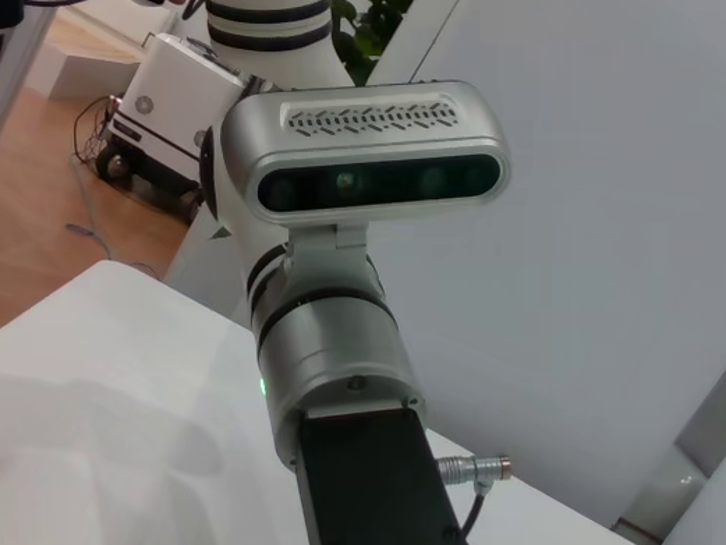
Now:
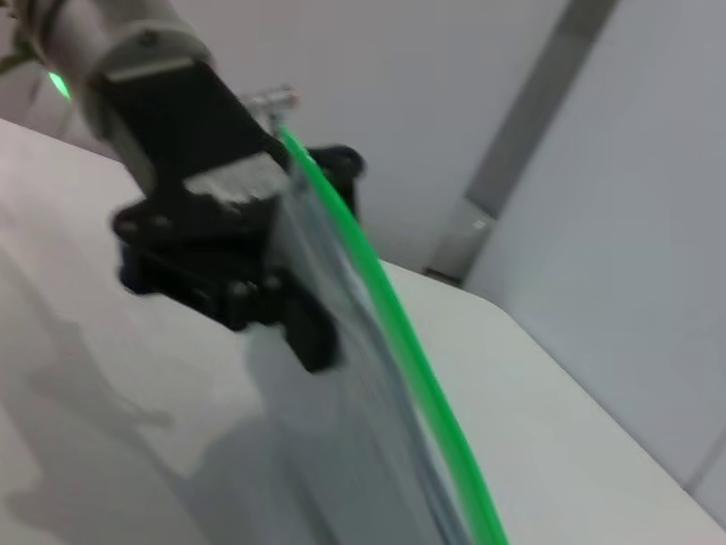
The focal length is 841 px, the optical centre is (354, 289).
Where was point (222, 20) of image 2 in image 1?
[437, 244]
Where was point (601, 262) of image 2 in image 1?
out of view
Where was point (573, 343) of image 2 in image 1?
out of view
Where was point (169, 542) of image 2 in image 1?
out of view
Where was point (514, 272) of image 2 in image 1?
out of view
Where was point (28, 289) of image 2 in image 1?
[204, 521]
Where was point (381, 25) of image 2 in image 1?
[599, 263]
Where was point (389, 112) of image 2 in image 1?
[597, 349]
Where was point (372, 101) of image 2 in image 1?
[580, 336]
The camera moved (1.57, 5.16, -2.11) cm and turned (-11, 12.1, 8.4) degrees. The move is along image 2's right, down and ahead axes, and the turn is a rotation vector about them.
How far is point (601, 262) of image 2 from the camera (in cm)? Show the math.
Same point in image 1: out of view, so can't triangulate
Estimated depth ≈ 71.2 cm
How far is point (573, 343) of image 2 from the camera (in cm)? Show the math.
Same point in image 1: out of view, so can't triangulate
Estimated depth ≈ 70.9 cm
